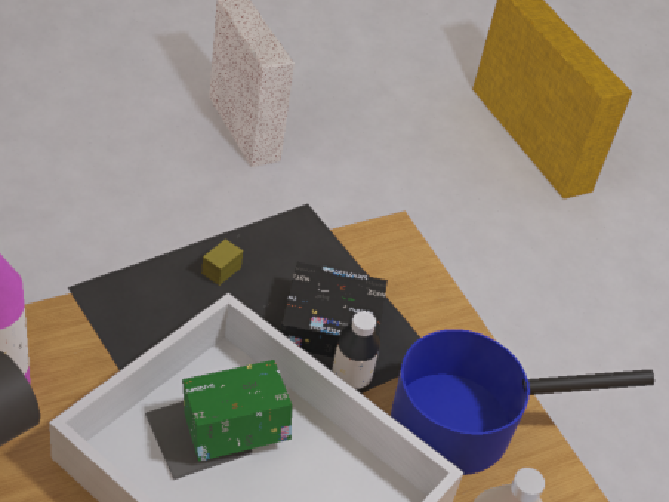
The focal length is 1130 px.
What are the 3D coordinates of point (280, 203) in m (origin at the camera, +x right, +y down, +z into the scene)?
(-0.137, -0.121, 2.904)

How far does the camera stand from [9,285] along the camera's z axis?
4.381 ft

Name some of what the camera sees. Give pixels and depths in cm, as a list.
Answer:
- pot (478, 394): 157.3 cm

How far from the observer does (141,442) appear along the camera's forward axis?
1.45m

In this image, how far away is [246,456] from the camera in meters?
1.46

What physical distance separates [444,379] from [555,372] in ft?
3.67

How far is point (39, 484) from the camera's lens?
1.39 metres

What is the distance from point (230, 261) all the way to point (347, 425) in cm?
30.9

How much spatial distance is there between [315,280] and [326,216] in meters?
1.28

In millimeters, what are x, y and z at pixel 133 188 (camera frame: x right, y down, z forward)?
(-502, -156, 2869)

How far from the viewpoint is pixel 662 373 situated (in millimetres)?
2676

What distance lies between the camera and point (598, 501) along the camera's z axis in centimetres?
148.1

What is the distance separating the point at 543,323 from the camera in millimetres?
2738

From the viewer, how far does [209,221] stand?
9.270ft
